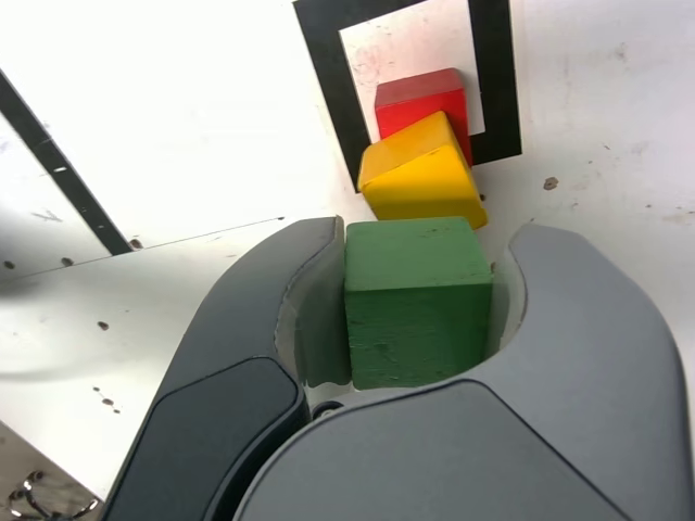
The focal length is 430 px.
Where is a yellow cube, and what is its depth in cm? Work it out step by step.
Location: (421, 174)
Edges: (372, 209), (468, 164)
Apparent span = √((468 − 372)² + (209 − 164)²) = 106 px
True span ≈ 4.1 cm
Depth = focal length × true span ÷ apparent span = 430 × 4.1 ÷ 106 = 16.6 cm
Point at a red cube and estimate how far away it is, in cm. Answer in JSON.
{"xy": [421, 100], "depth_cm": 18.5}
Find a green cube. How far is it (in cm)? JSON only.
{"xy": [417, 300], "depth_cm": 10.7}
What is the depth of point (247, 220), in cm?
28.0
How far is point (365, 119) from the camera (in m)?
0.233
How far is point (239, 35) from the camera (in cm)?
21.3
